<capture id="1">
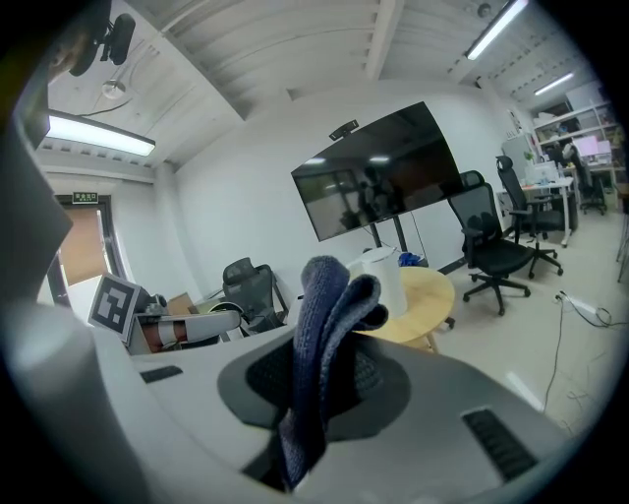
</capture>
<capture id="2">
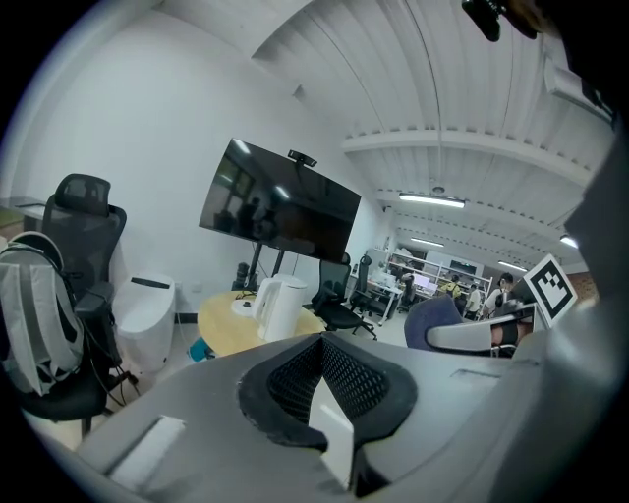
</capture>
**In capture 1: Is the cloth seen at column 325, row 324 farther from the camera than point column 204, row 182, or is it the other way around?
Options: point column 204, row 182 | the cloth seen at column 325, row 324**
point column 204, row 182

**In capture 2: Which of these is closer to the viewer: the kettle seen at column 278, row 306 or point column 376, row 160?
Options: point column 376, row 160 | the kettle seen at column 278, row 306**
the kettle seen at column 278, row 306

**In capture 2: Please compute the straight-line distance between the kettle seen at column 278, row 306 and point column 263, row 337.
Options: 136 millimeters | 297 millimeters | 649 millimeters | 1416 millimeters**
136 millimeters

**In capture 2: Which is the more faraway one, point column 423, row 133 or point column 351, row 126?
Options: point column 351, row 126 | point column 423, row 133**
point column 351, row 126

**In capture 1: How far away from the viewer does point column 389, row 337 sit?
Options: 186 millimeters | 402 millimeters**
402 millimeters

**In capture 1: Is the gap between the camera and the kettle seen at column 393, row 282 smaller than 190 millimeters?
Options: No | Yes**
No

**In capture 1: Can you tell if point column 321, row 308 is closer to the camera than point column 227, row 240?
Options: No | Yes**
Yes

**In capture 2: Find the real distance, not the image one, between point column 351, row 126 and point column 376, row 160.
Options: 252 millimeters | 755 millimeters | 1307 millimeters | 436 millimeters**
755 millimeters

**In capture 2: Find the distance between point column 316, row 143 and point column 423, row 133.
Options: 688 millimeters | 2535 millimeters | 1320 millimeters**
1320 millimeters

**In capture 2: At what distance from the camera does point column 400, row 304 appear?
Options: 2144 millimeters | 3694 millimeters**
3694 millimeters

